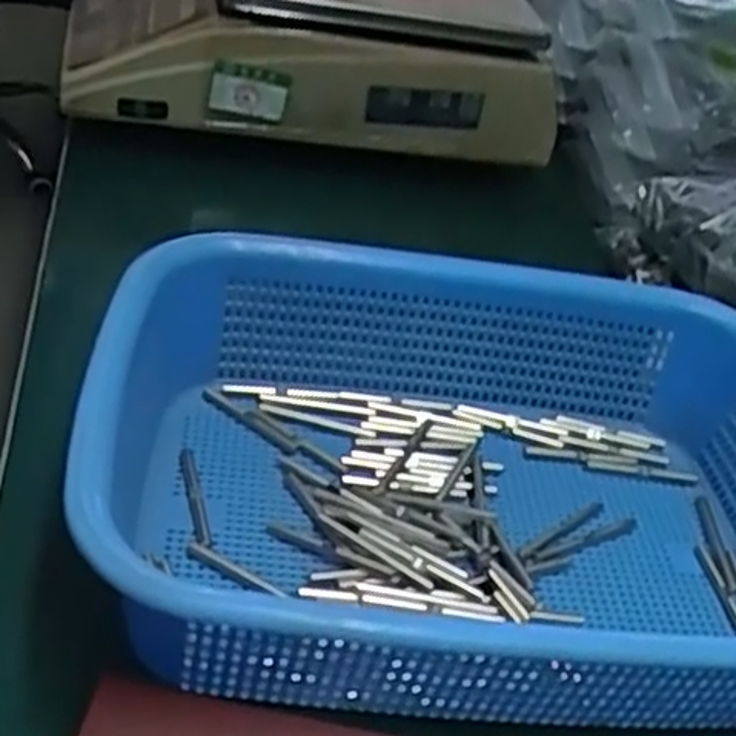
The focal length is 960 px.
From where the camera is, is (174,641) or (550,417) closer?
(174,641)

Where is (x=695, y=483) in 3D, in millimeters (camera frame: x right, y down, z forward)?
(151, 53, 442)

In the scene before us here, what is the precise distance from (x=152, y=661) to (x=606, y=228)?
16.60 inches

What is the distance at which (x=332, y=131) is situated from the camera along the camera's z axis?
61.8cm

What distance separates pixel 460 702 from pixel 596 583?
103 mm

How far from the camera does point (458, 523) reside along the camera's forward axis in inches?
15.32

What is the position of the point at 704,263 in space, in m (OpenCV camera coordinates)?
(0.175, -0.054, 0.502)

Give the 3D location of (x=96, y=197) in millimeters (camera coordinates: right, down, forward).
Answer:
(-183, -114, 650)

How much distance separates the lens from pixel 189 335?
1.376 feet

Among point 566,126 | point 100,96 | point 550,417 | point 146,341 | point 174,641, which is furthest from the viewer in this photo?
point 566,126

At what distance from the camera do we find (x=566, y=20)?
687mm

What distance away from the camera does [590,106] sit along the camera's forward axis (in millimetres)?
683

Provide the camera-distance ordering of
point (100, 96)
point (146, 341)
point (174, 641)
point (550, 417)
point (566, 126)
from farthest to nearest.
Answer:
point (566, 126) > point (100, 96) > point (550, 417) > point (146, 341) > point (174, 641)

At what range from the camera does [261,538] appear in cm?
37.3

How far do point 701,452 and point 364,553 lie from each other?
7.13 inches

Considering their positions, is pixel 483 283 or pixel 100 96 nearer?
pixel 483 283

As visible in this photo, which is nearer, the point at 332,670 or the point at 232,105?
the point at 332,670

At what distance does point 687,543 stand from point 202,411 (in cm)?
22.0

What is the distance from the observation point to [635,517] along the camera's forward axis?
0.418 m

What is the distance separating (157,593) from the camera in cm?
25.9

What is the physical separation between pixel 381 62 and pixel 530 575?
0.353 metres

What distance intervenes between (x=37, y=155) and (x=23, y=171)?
124 millimetres

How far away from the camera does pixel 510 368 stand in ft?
1.492
